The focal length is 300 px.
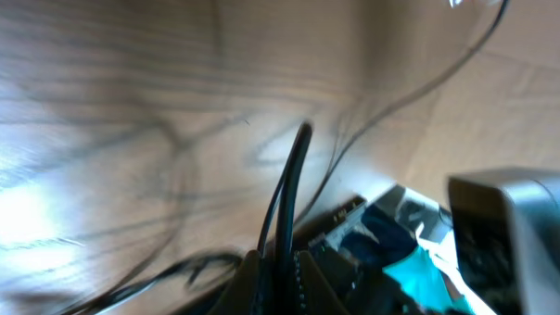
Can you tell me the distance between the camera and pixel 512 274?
7.9 cm

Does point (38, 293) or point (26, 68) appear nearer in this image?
point (26, 68)

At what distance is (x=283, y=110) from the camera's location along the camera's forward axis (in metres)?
0.27

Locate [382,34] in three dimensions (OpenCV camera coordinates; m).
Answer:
(0.123, -0.148, 0.362)

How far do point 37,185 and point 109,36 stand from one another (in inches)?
3.12

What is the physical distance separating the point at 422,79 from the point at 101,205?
0.59 m

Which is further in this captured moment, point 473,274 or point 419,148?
point 419,148

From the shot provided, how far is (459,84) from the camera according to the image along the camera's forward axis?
2.531 ft

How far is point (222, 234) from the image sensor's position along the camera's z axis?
0.29 m

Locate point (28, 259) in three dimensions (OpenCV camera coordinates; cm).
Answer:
(-13.2, 5.4, 15.5)

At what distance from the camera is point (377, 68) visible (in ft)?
1.29

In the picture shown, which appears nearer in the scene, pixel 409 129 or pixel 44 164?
pixel 44 164

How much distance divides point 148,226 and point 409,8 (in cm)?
39.5

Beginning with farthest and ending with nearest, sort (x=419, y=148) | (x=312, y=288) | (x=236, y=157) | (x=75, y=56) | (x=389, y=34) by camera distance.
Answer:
(x=419, y=148)
(x=389, y=34)
(x=236, y=157)
(x=75, y=56)
(x=312, y=288)

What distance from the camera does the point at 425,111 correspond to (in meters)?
0.74

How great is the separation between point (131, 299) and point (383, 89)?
40.3cm

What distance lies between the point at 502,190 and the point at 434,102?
796mm

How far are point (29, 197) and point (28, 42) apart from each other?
0.07 metres

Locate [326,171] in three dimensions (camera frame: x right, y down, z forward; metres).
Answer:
(0.066, 0.020, 0.422)

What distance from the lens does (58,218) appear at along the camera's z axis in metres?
0.16

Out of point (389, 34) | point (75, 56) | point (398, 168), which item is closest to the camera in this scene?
point (75, 56)

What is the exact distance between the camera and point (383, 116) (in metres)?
0.50

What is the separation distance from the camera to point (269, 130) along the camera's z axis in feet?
0.89
